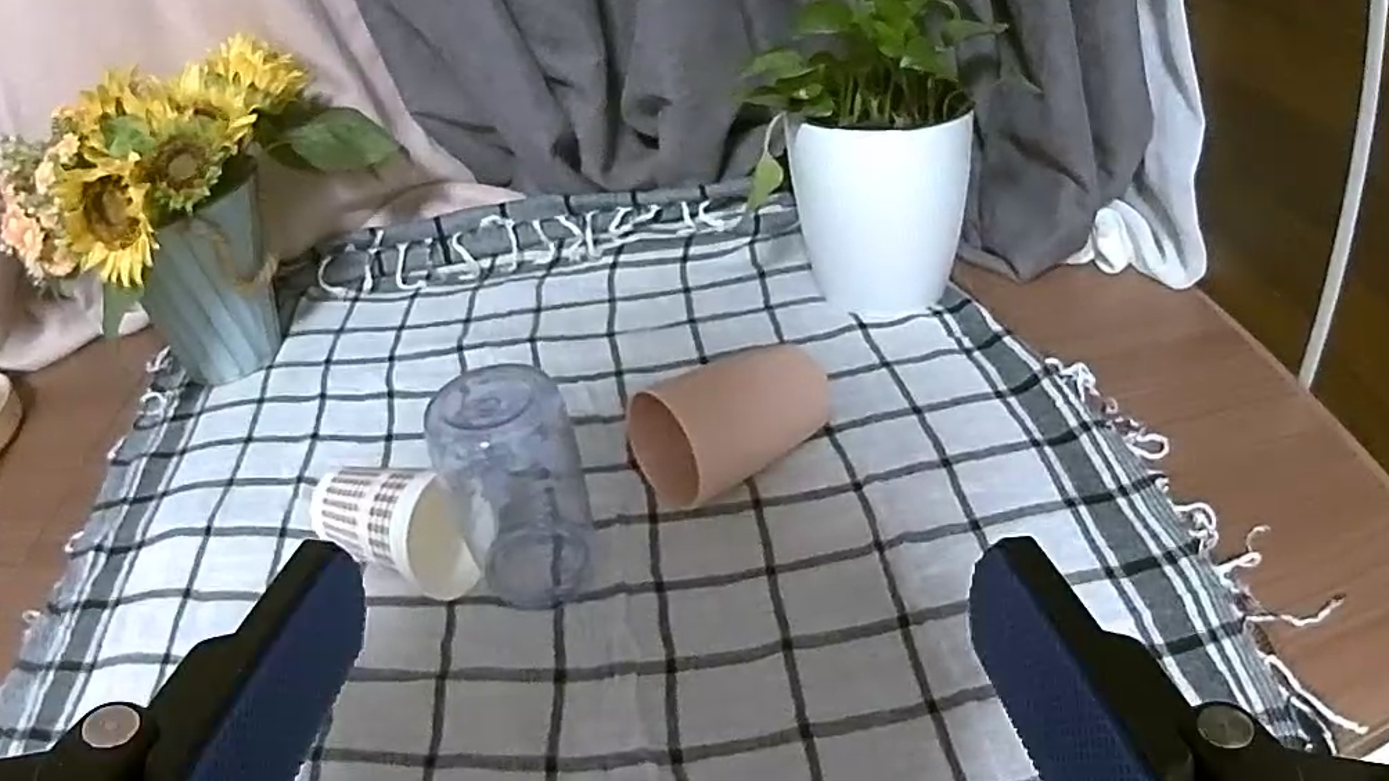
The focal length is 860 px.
Q1. Starting at the tan cup at (x=724, y=429) in the picture, which horizontal direction leads toward the checked paper cup at (x=395, y=526), left or right?
A1. Left.

Q2. Which side of the image, right or left, is nearer to the sunflower pot at (x=219, y=295)?
A2. Left.

Q3. If the photo were mistakenly rotated 180 degrees and then flipped top-to-bottom, which side of centre would the sunflower pot at (x=219, y=295) be on, right or left?
A3. Right.

Q4. If the image is split into two equal columns numbered 0 and 1 from the right, which holds the checked paper cup at (x=395, y=526), column 0 or column 1?
A4. Column 1.

